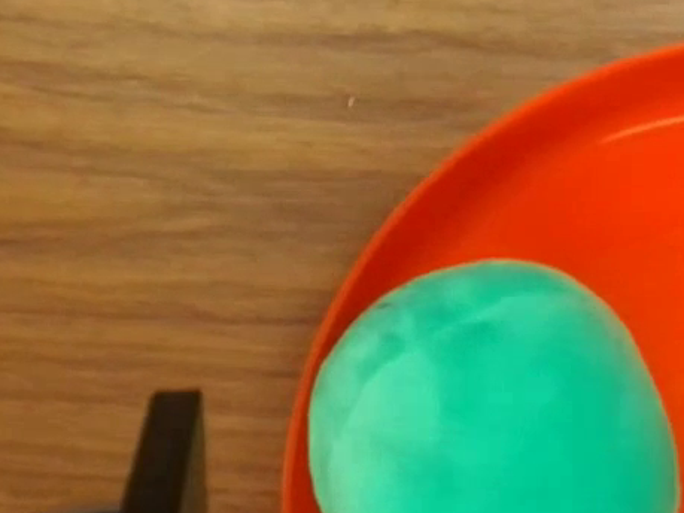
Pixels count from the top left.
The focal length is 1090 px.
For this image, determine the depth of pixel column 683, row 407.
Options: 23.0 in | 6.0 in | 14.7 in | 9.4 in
9.4 in
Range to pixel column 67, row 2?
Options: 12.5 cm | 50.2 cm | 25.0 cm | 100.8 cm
25.0 cm
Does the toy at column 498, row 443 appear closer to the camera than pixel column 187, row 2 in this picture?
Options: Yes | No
Yes
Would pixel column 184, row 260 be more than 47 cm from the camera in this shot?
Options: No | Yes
No
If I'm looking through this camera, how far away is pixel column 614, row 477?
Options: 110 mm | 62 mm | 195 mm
195 mm
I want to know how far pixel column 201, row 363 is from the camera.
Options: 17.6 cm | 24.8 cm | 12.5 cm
24.8 cm
